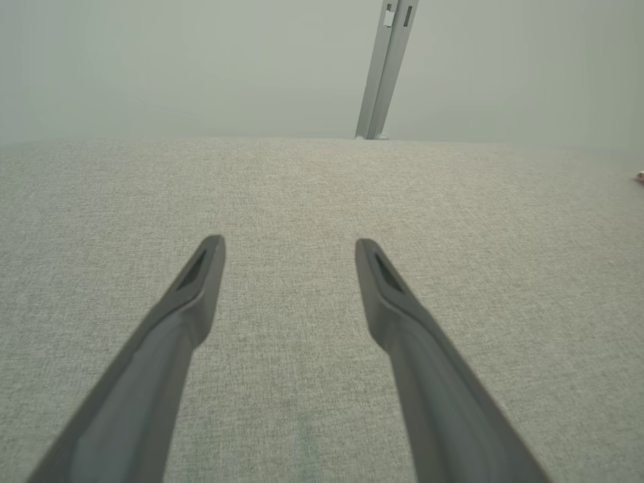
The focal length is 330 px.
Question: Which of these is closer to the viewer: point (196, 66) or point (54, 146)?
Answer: Looks like point (54, 146).

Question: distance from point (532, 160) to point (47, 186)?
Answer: They're about 541 millimeters apart.

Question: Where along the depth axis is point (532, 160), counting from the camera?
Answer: Around 438 millimeters.

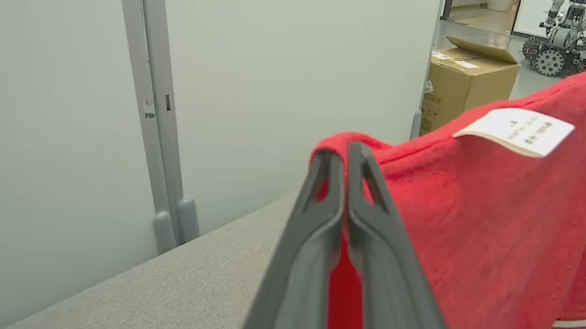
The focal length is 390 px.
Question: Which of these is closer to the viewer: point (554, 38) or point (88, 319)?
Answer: Looks like point (88, 319).

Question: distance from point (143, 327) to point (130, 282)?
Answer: They're about 78 millimeters apart.

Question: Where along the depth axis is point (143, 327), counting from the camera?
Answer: Around 476 millimeters.

